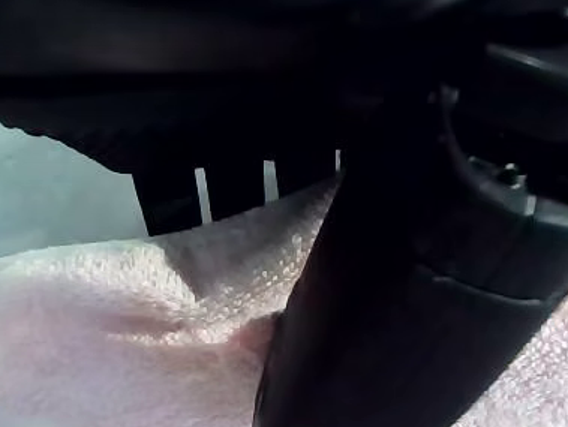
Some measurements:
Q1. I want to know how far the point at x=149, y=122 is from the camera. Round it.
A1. ~0.07 metres.

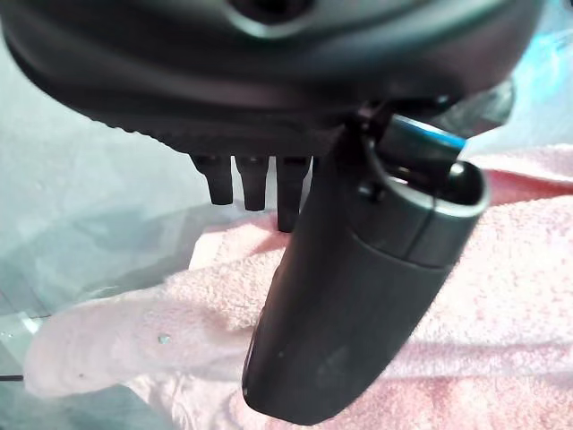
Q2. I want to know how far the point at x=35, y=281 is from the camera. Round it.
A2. ~0.31 metres.

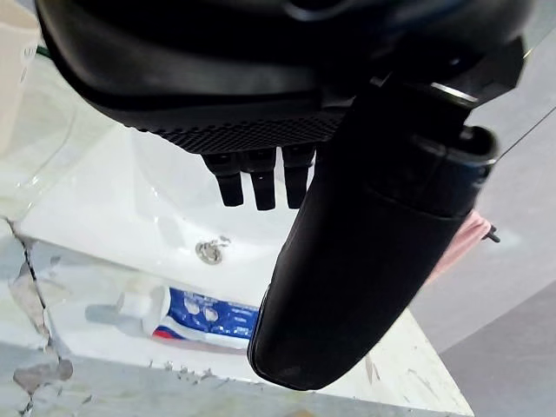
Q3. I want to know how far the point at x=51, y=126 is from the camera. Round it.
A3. ~0.28 metres.

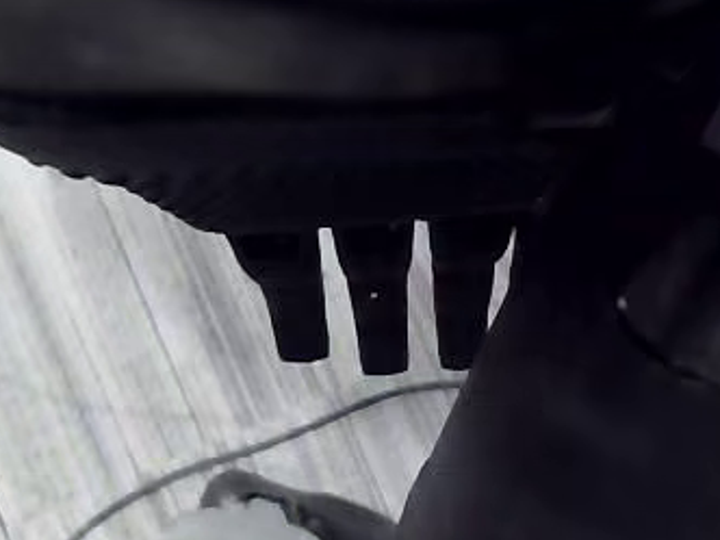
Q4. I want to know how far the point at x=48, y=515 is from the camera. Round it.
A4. ~0.62 metres.

